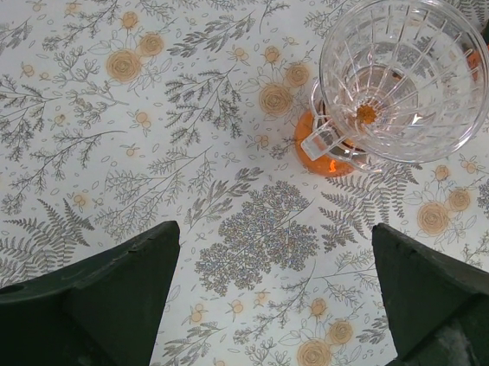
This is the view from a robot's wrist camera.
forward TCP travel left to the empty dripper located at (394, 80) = 6 in
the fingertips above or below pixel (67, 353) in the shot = above
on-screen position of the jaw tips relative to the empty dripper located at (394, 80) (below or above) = below
